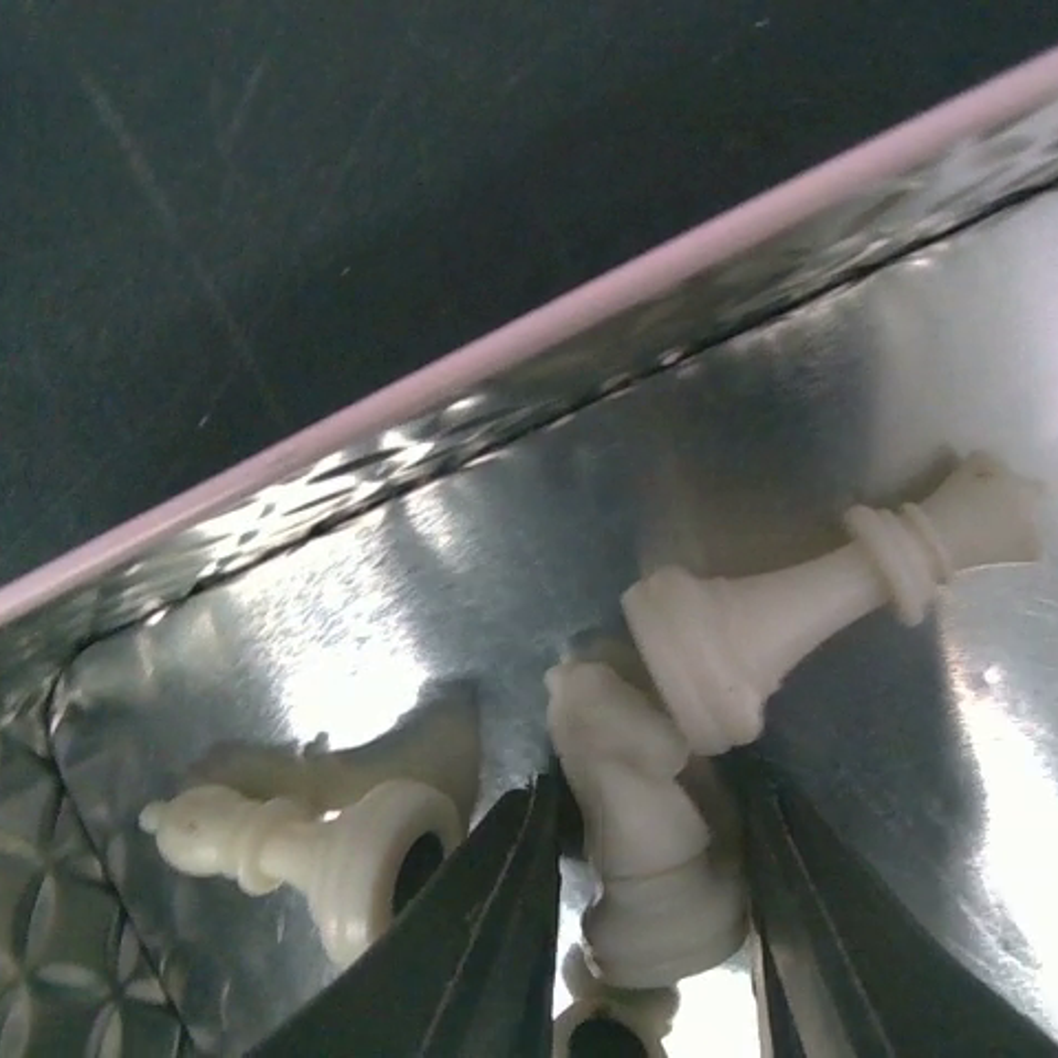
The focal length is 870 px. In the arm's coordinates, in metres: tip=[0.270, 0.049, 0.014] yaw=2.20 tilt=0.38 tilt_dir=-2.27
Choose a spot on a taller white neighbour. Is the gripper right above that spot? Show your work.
Taller white neighbour: pixel (721, 640)
Where the gripper would land: (653, 831)
Gap right in the image ≈ 0.008 m
Gap up in the image ≈ 0.024 m
Image right, in the arm's axes = (cos(yaw), sin(yaw)) = (cos(2.20), sin(2.20)) = (-0.589, 0.808)
Image up, in the arm's axes = (-sin(yaw), cos(yaw)) = (-0.808, -0.589)
Move = gap right × image right + gap up × image up = 0.008 × (-0.589, 0.808) + 0.024 × (-0.808, -0.589) = (-0.024, -0.008) m
New position = tip + move = (0.270, 0.049) + (-0.024, -0.008) = (0.246, 0.041) m
Length of the move = √((-0.024)² + (-0.008)²) = 0.025 m
Lined up (within 0.02 m)? 0.025 ≥ 0.02, so no
